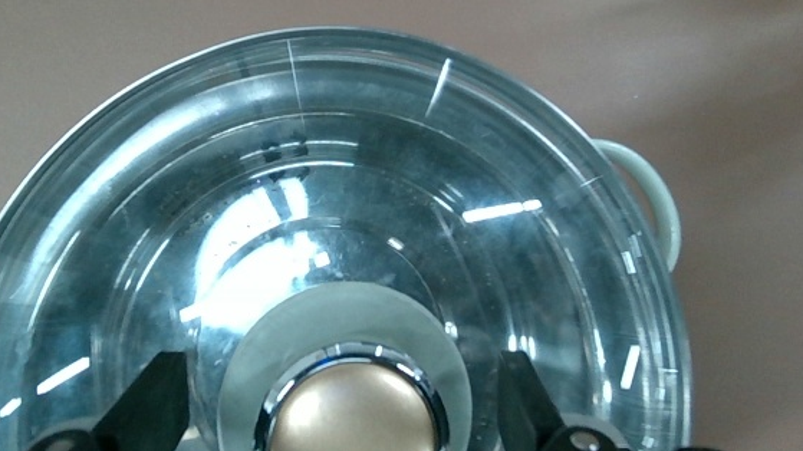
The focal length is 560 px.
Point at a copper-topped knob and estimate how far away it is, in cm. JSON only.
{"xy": [348, 434], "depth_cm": 13.8}
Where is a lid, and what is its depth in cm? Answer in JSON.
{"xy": [345, 178], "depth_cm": 20.3}
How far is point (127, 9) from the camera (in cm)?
33.6
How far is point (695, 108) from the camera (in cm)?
37.1
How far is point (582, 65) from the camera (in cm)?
36.7
